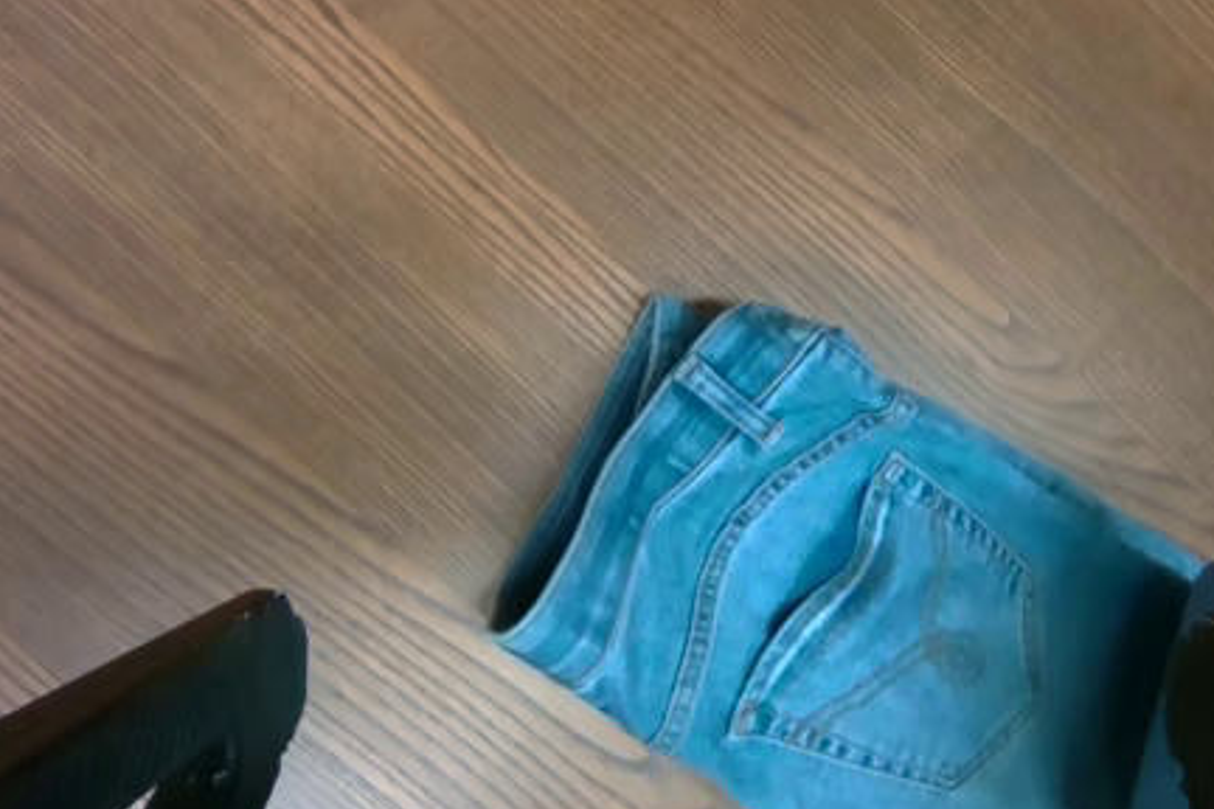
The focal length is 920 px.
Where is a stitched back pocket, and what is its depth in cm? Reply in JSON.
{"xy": [892, 672], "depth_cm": 43.1}
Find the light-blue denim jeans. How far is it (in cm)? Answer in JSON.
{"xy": [830, 594], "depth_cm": 42.7}
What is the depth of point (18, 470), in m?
0.371
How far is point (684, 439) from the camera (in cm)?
39.7
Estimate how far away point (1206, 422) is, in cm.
51.4
